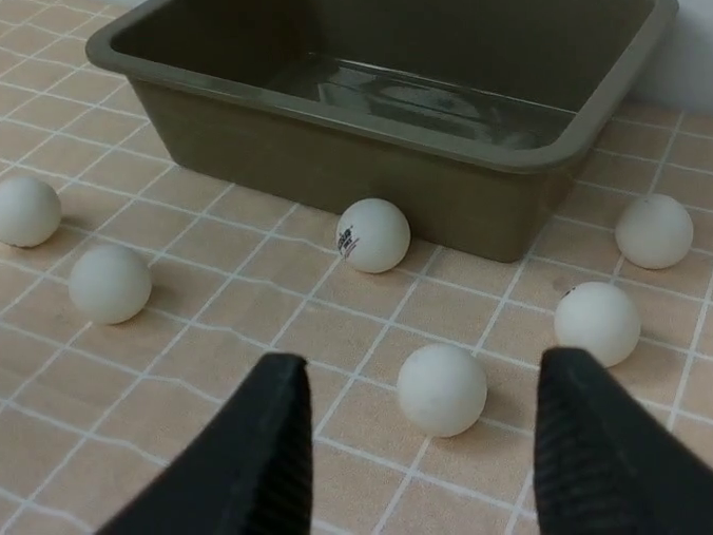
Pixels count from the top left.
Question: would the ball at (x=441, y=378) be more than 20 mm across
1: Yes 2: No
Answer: 1

